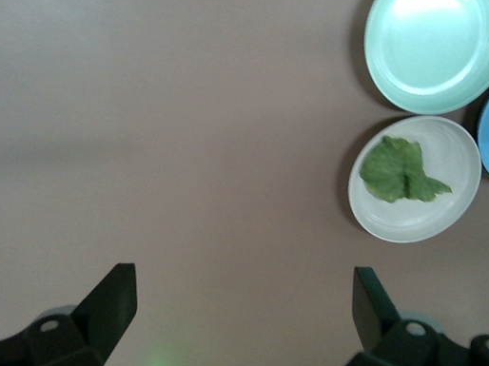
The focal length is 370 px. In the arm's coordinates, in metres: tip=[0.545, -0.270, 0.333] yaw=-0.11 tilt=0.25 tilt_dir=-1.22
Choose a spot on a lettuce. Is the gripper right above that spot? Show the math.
Lettuce: pixel (399, 171)
Going straight down, the gripper lands at: (230, 114)
Error right in the image ≈ 0.230 m
Error up in the image ≈ -0.087 m
Image right, in the arm's axes = (cos(yaw), sin(yaw)) = (cos(-0.11), sin(-0.11)) = (0.994, -0.110)
Image up, in the arm's axes = (-sin(yaw), cos(yaw)) = (0.110, 0.994)
Move = error right × image right + error up × image up = 0.230 × (0.994, -0.110) + (-0.087) × (0.110, 0.994) = (0.219, -0.112) m
Target = tip + move = (0.545, -0.270) + (0.219, -0.112) = (0.764, -0.382) m
Distance to move = √(0.219² + (-0.112)²) = 0.246 m
Lined up (within 0.02 m)? 0.246 ≥ 0.02, so no
